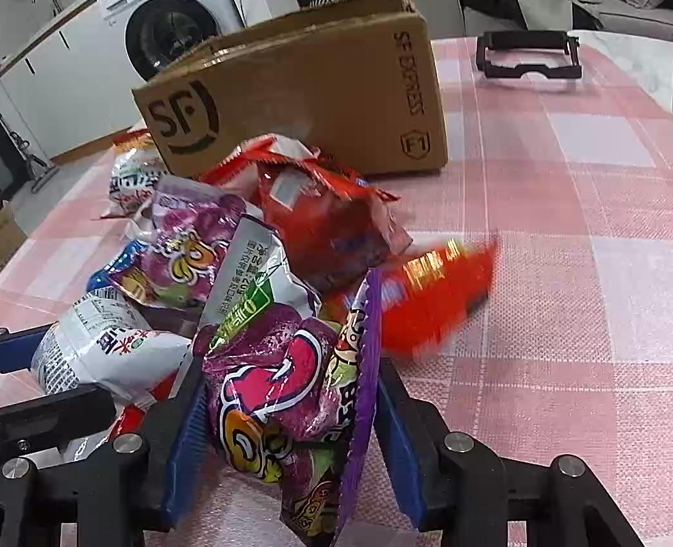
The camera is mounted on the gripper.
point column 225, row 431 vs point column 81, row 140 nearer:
Point column 225, row 431
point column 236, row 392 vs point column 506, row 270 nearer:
Point column 236, row 392
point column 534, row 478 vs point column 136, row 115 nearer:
Point column 534, row 478
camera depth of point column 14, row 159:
78.6 inches
